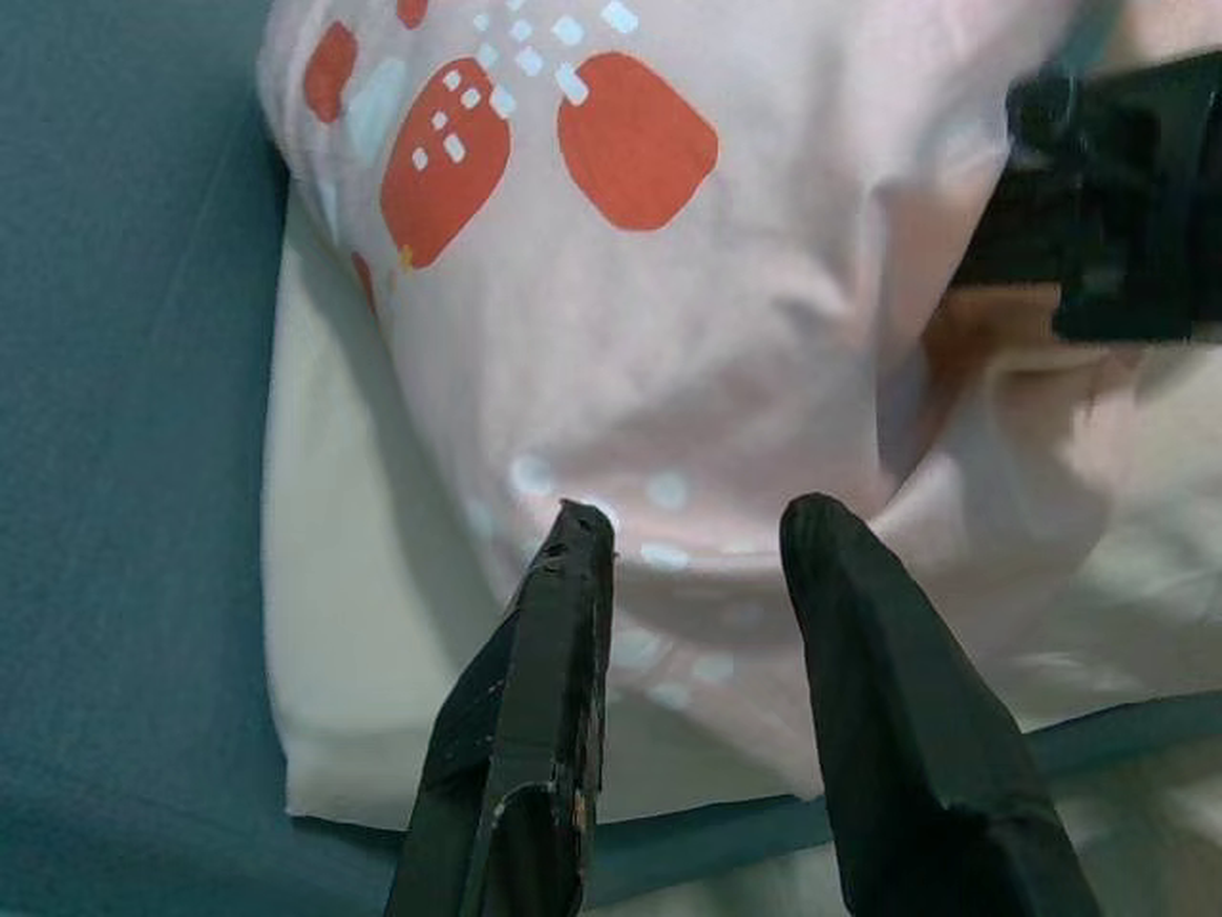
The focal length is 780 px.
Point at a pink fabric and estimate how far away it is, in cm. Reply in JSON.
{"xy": [652, 239], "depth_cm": 20.4}
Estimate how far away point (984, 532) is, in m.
0.211
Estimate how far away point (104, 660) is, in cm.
30.8
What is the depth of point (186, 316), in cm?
43.4
